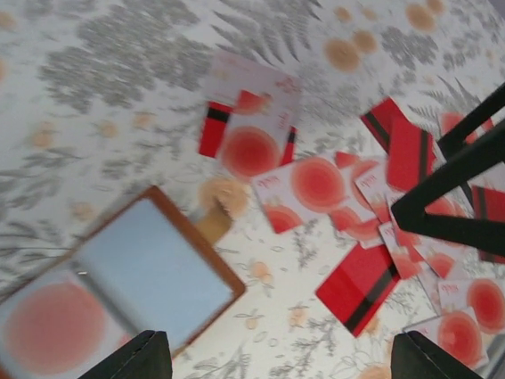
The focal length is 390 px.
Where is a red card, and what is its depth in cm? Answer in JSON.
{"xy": [356, 287], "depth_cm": 33.8}
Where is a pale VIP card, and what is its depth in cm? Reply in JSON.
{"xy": [477, 293], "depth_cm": 38.1}
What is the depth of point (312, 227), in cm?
34.1
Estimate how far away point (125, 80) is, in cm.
31.9
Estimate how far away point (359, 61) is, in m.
0.418
